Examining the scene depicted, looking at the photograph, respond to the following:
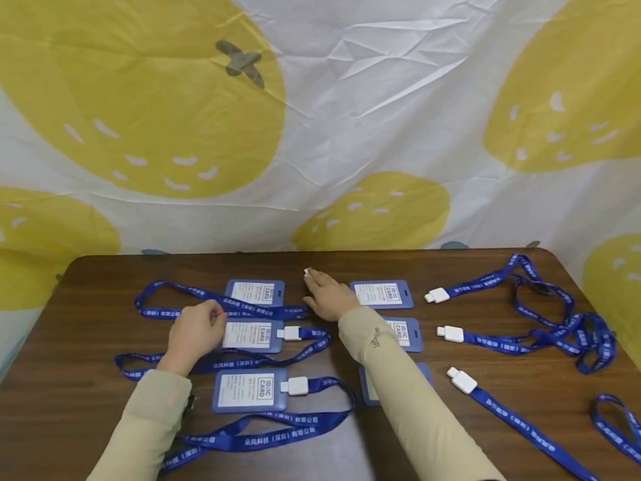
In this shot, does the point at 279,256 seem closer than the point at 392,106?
No

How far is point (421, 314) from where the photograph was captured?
24.50 inches

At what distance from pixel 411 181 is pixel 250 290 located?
355 mm

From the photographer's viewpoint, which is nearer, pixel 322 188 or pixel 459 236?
pixel 322 188

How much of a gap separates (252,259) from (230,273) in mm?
59

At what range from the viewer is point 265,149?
463 mm

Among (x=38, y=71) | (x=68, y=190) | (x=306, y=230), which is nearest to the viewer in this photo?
(x=38, y=71)

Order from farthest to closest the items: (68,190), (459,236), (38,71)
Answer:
(459,236), (68,190), (38,71)

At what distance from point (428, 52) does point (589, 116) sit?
0.297 metres

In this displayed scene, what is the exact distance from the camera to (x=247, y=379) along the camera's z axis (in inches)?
20.48

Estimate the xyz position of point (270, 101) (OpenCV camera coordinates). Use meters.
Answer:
(-0.059, -0.181, 0.404)

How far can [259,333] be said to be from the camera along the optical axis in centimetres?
57.4

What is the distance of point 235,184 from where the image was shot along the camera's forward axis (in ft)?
1.663

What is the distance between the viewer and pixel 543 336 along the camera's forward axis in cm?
59.1

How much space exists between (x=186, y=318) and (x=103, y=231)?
27.9 centimetres

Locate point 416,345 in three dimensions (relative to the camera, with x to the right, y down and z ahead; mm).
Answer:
(159, 193, 580)

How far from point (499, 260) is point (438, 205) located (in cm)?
20.8

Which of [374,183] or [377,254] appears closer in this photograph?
[374,183]

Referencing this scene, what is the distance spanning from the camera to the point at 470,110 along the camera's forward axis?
462mm

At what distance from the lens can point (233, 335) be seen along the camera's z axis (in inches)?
22.51

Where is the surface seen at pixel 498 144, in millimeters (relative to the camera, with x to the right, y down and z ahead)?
(269, -161, 539)

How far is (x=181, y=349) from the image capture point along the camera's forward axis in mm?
423

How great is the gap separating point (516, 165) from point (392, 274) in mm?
295
